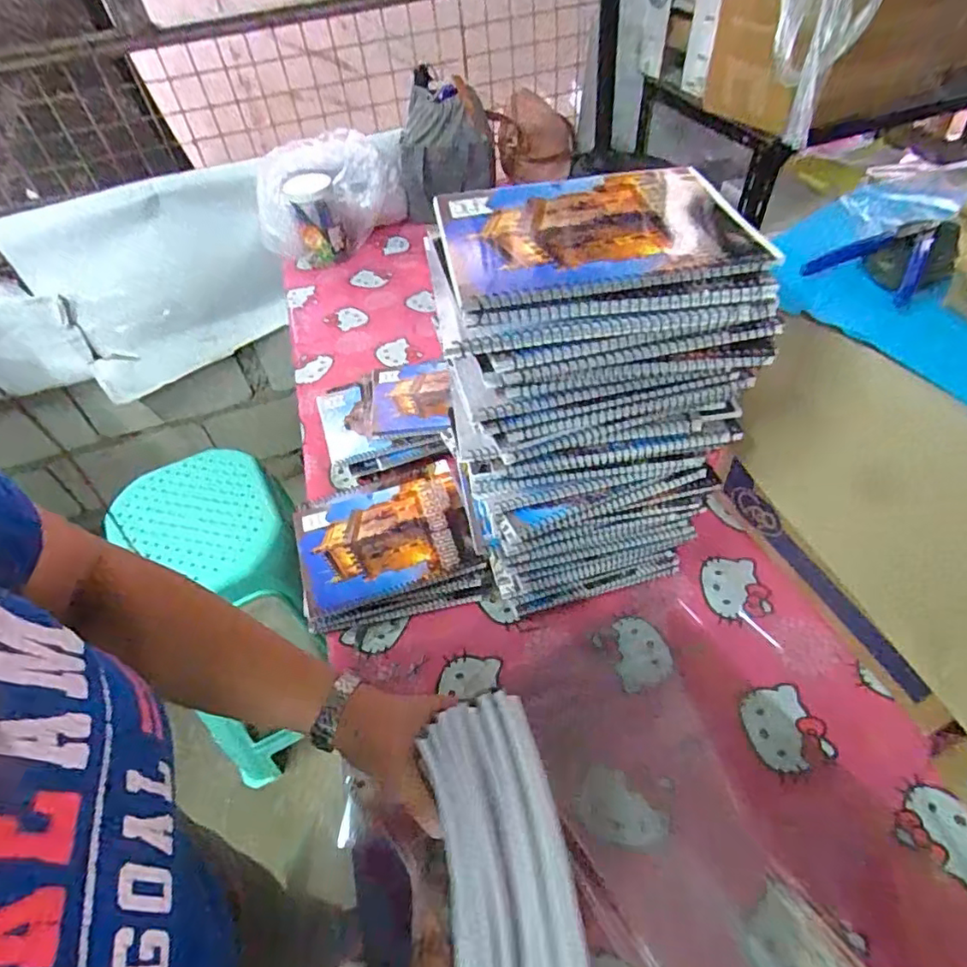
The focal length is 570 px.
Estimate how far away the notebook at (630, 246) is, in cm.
39.8
